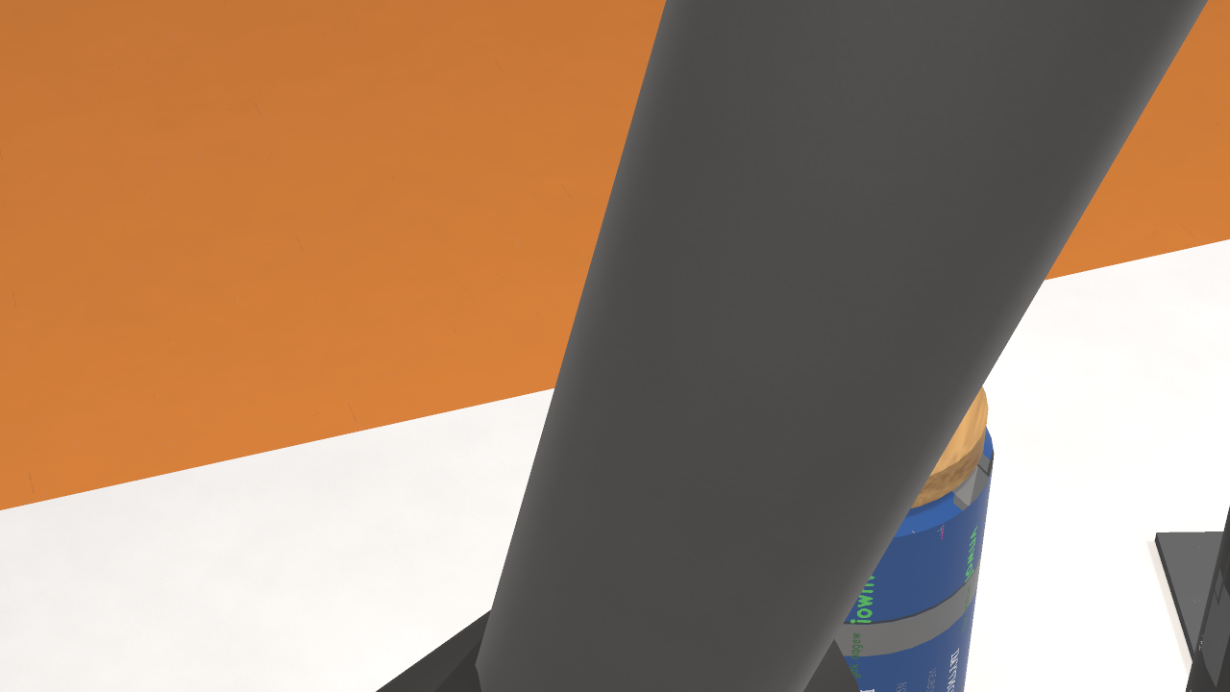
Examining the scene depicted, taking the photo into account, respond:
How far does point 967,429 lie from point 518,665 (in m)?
0.231

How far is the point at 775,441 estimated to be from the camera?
27.1 cm

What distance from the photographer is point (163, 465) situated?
170.5 centimetres

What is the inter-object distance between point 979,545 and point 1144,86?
1.187 feet

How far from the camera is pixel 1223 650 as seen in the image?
50.7cm

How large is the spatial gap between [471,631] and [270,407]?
4.561ft

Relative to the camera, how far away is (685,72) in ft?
0.790

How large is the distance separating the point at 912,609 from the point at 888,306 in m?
0.333

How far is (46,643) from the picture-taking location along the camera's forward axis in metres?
0.688

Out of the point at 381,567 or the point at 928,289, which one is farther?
the point at 381,567

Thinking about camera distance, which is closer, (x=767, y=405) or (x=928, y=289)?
(x=928, y=289)

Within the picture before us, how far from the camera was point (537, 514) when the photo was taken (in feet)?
1.086

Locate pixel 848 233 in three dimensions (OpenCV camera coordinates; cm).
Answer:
(3.0, -1.4, 23.6)

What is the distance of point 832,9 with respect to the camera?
0.703ft

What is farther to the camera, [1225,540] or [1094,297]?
[1094,297]

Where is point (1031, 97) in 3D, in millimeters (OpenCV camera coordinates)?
(49, -29, 216)

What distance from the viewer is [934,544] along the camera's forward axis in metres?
0.550

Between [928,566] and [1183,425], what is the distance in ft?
0.839

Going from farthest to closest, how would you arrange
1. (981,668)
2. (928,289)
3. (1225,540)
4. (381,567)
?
1. (381,567)
2. (981,668)
3. (1225,540)
4. (928,289)

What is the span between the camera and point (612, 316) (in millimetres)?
279

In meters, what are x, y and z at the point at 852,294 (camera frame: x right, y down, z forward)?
(0.032, -0.007, 0.245)

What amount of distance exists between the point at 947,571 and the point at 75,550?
0.355 m

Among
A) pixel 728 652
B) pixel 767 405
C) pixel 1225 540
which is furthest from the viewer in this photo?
pixel 1225 540
